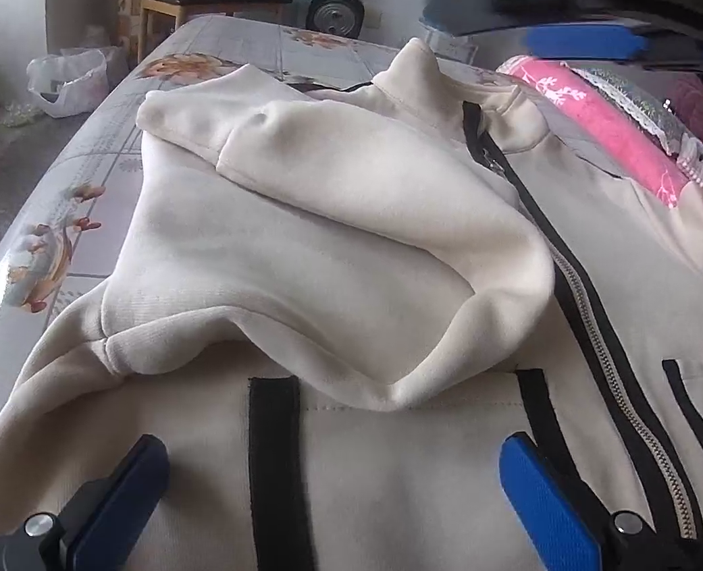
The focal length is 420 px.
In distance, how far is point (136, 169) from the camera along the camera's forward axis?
0.20 meters

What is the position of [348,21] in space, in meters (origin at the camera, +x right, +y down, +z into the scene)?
(0.000, -1.146, 1.539)

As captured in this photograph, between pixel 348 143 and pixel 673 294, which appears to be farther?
pixel 673 294

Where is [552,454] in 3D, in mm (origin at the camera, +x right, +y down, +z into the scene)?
(80, 64, 140)

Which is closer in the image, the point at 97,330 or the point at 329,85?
the point at 97,330

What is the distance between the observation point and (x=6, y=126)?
101.1 cm

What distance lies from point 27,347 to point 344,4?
184.5 centimetres

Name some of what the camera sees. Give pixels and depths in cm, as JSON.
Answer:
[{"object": "zipper", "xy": [592, 329], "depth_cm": 20.3}, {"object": "cream jacket", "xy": [400, 503], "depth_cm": 11.5}]

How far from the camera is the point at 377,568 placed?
0.10m

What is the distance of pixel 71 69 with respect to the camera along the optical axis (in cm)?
105.3

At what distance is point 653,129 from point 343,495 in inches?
33.96

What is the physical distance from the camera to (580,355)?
184mm

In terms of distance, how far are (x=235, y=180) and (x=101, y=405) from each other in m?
0.10

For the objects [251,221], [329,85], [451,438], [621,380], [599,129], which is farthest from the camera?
[599,129]

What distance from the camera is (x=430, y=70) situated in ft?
1.02

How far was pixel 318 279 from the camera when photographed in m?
0.15

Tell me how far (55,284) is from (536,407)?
0.675 ft

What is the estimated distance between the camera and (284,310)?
0.13 metres
